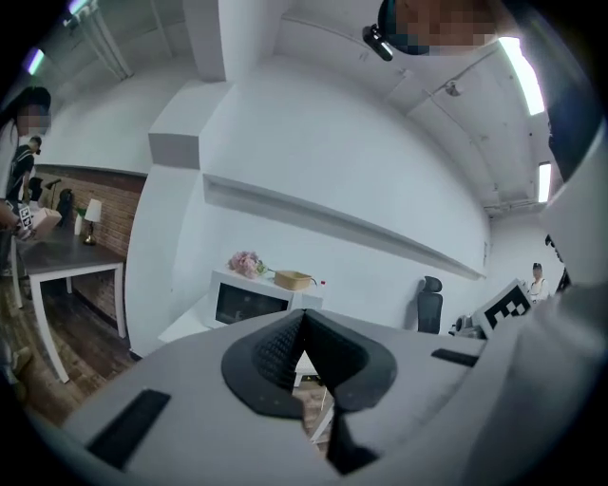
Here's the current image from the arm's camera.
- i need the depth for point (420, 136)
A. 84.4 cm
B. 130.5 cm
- B
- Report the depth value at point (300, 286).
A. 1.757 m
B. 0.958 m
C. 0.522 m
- C
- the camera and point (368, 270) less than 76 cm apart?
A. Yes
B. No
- B
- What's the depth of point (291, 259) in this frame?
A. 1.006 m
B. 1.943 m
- A
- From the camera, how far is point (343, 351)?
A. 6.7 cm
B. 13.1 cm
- A
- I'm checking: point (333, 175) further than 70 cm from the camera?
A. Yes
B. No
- A
